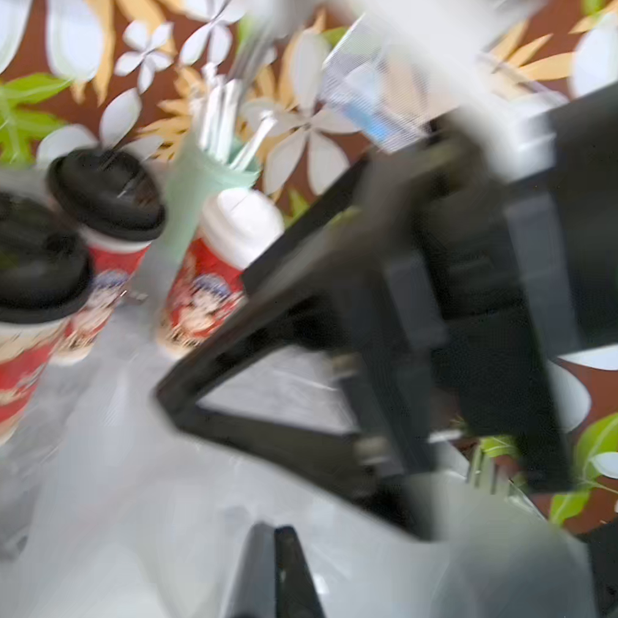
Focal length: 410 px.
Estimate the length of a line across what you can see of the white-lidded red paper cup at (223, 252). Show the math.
Actual span ≈ 19.0 cm
Opposite edges: (168, 351), (258, 192)
Span in pixels = √((258 - 168)² + (351 - 192)²) = 183 px
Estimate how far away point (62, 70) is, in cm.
52.2
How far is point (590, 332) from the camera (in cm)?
8.7
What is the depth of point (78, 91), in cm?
55.9
